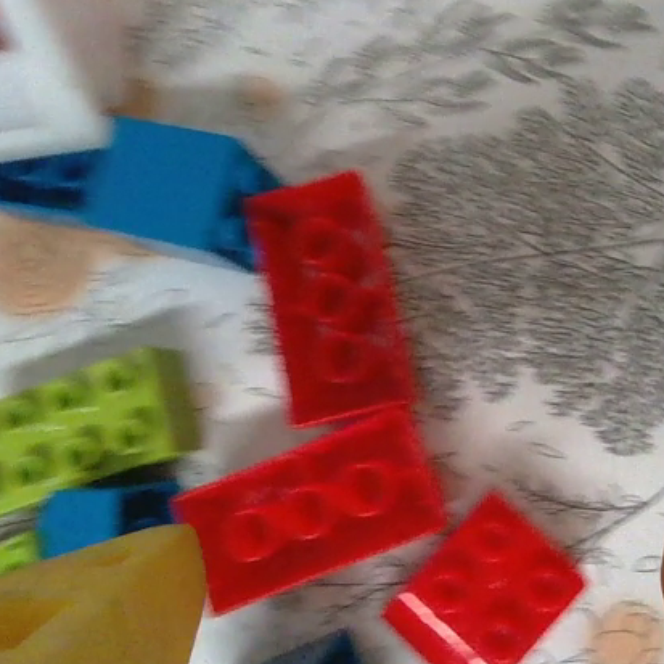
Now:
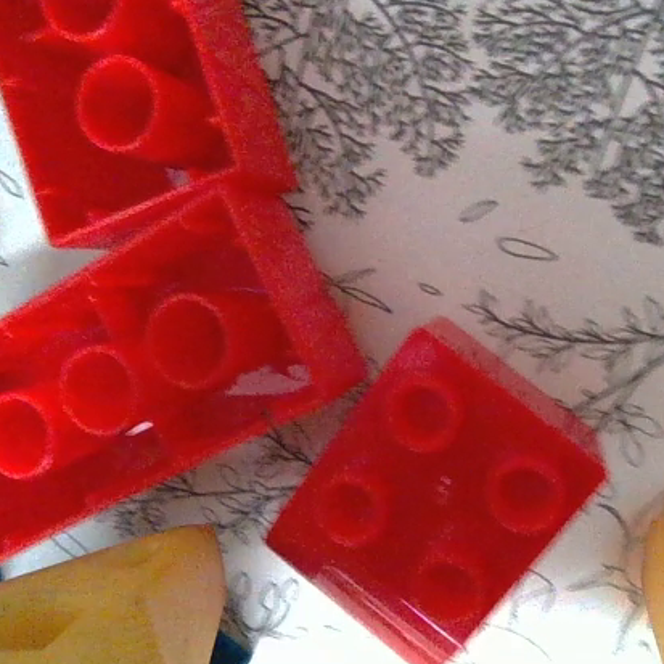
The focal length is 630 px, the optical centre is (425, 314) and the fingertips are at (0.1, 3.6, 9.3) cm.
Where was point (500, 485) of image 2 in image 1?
[531, 585]
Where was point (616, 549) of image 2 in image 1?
[591, 637]
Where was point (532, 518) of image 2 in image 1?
[547, 604]
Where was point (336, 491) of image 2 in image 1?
[440, 582]
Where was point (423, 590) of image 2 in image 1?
[485, 643]
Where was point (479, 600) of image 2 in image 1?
[516, 651]
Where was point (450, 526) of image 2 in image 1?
[503, 606]
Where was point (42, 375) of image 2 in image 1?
[272, 501]
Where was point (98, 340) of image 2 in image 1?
[311, 484]
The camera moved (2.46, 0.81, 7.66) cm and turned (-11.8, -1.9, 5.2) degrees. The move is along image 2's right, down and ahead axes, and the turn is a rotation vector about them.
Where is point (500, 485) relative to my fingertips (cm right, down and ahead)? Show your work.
In image 1: (531, 585)
Lens distortion: small
With the camera's turn undone = (531, 585) rotated by (11.8, 1.9, -5.2) degrees = (563, 432)
Disparity in x = 563 − 500 = 63 px
Pixels from centre = 563 − 425 = 138 px
Depth = (focal length × move right − pixels from centre × move ahead) ÷ disparity = (630 × 2.46 − 138 × 7.66) ÷ 63 = (1549.8 − 1057.08) ÷ 63 = 492.72 ÷ 63 = 7.8 cm
Right of the camera = (x − centre x) × depth ÷ focal length = (500 − 425) × 7.8 ÷ 630 = 0.9 cm
Down from the camera = (y − centre y) × depth ÷ focal length = (485 − 314) × 7.8 ÷ 630 = 2.1 cm
From the fingertips = (right, down, depth) − fingertips = (0.9, 2.1, 7.8) − (0.1, 3.6, 9.3) = (0.8, -1.5, -1.5) cm
Would the fingertips close on that exact spot? no
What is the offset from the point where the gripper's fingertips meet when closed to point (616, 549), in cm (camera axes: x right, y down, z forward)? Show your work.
In image 1: (591, 637)
Lens distortion: small
With the camera's turn undone = (591, 637) rotated by (11.8, 1.9, -5.2) degrees = (621, 474)
Disparity in y = 474 − 549 = -75 px
Pixels from centre = 474 − 314 = 160 px
Depth = (focal length × move down − pixels from centre × move ahead) ÷ disparity = (630 × 0.81 − 160 × 7.66) ÷ (-75) = (510.3 − 1225.6) ÷ (-75) = -715.3 ÷ (-75) = 9.5 cm
Right of the camera = (x − centre x) × depth ÷ focal length = (616 − 425) × 9.5 ÷ 630 = 2.9 cm
Down from the camera = (y − centre y) × depth ÷ focal length = (549 − 314) × 9.5 ÷ 630 = 3.5 cm
From the fingertips = (right, down, depth) − fingertips = (2.9, 3.5, 9.5) − (0.1, 3.6, 9.3) = (2.8, -0.1, 0.2) cm
Would the fingertips close on that exact spot? maybe
